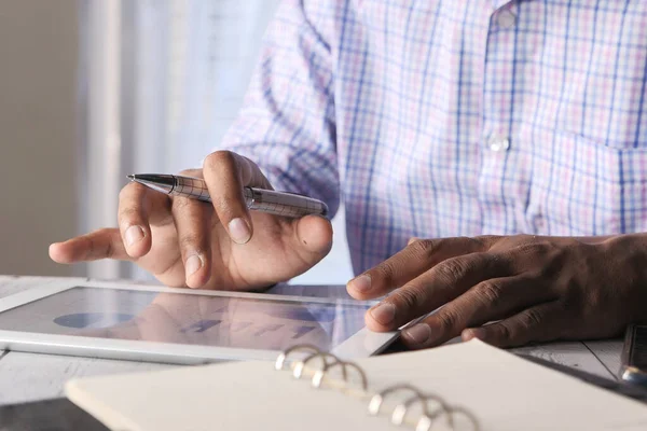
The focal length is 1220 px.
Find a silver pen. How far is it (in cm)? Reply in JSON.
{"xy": [249, 193], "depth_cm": 77.7}
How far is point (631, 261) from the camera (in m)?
0.71
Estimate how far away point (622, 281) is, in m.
0.69
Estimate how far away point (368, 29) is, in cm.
102.0
